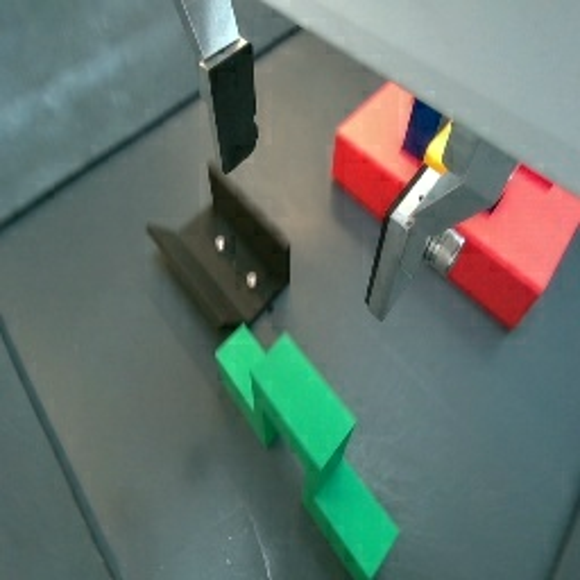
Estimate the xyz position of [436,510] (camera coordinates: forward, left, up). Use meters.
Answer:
(0.274, -0.119, -0.130)

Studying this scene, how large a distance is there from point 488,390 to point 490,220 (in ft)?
0.390

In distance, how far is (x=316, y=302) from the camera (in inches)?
14.07

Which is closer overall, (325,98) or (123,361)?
(123,361)

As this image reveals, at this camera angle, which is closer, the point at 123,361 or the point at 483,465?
the point at 483,465

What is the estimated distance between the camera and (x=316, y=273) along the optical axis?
37.2 cm

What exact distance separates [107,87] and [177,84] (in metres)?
0.091

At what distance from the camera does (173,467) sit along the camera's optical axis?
0.945ft

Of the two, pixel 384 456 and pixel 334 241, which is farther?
pixel 334 241

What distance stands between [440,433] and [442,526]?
5.5 cm

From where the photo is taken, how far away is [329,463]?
206mm

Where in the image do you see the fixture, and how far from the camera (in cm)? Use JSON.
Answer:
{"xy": [229, 263], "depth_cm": 37.0}

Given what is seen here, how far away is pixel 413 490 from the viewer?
281mm

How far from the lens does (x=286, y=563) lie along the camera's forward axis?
0.259m

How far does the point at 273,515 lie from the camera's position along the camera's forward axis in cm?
27.3

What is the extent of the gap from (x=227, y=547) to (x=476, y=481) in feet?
0.661

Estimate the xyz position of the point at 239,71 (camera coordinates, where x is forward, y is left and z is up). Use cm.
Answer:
(15.1, 1.9, 7.0)

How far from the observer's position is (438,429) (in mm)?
301
